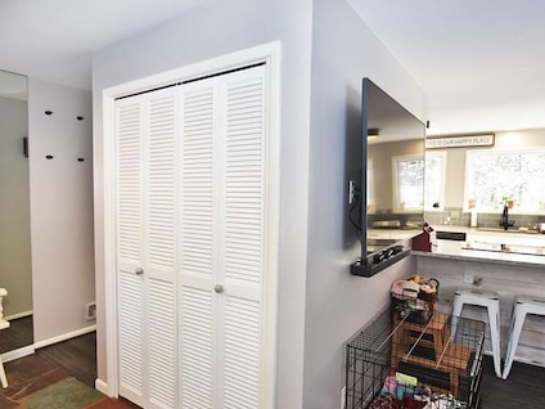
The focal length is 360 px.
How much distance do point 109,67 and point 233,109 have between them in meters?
1.11

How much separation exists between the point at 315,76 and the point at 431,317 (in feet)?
6.69

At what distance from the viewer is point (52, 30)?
2080 millimetres

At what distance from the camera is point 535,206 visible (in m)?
6.03

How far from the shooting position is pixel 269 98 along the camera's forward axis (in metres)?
1.70

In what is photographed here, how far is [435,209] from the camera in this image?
6.66 m

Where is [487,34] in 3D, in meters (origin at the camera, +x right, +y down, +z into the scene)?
(1.29, -1.04, 2.50)

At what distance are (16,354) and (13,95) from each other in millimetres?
2180

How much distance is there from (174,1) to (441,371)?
2781 mm

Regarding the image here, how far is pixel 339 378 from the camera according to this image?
2.06 m

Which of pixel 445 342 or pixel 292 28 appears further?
pixel 445 342

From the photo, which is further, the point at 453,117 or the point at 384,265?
the point at 453,117

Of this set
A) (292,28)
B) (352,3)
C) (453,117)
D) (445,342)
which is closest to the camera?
(292,28)

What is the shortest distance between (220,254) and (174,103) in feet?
2.91

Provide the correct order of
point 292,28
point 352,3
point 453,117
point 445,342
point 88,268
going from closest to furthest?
point 292,28 < point 352,3 < point 445,342 < point 88,268 < point 453,117

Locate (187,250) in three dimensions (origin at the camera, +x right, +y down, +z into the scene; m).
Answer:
(-0.49, 0.26, 1.99)

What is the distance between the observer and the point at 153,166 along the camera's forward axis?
2111 millimetres

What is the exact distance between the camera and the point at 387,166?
2.26m

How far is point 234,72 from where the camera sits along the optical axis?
182cm

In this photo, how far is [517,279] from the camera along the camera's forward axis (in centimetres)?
343

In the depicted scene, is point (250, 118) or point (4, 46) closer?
point (250, 118)

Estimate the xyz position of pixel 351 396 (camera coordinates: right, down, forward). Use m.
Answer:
(0.45, 1.15, 2.22)

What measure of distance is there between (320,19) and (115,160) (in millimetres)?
1477
